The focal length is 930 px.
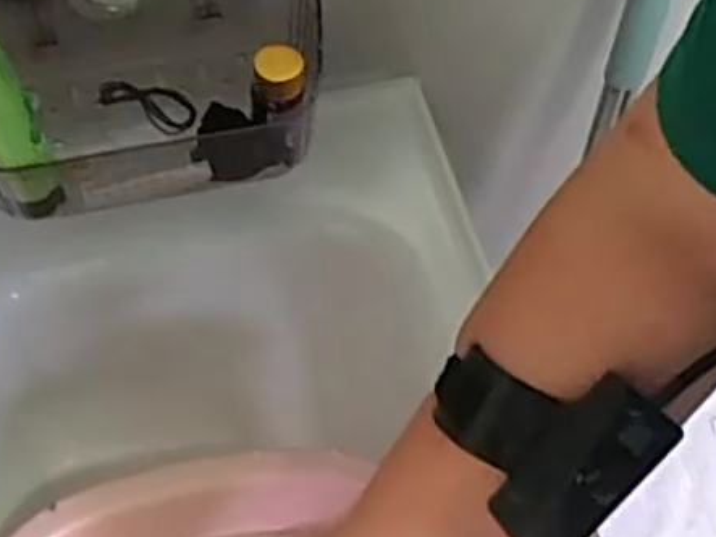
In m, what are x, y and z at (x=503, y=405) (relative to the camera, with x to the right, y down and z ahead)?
(0.057, 0.054, 0.377)

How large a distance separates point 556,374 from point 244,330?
33.7 centimetres

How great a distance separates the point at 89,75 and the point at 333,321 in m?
0.243

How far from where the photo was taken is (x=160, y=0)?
0.596 metres

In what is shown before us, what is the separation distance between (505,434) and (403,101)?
41.6 cm

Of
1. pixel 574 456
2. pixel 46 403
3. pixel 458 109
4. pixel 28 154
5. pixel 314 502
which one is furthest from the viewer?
pixel 458 109

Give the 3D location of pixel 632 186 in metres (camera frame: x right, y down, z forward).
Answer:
(0.098, -0.029, 0.347)

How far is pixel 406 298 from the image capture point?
0.689 metres

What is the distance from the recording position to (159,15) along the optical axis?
60.6cm

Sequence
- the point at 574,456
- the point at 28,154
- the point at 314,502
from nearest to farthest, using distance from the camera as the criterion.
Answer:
the point at 574,456 < the point at 28,154 < the point at 314,502

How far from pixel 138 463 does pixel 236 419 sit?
0.080 metres

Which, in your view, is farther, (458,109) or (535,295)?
(458,109)

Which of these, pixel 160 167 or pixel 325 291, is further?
pixel 325 291

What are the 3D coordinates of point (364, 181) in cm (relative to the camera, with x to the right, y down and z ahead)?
(0.5, -7.2, 77.6)

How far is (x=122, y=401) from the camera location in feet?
2.183

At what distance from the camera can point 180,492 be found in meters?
0.544

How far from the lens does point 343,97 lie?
0.726m

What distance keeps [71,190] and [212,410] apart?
0.221 metres

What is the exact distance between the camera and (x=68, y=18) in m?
0.576

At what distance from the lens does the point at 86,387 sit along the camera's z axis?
0.649 metres

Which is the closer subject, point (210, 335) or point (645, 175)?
point (645, 175)

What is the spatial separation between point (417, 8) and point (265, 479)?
363mm

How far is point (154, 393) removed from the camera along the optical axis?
0.670m
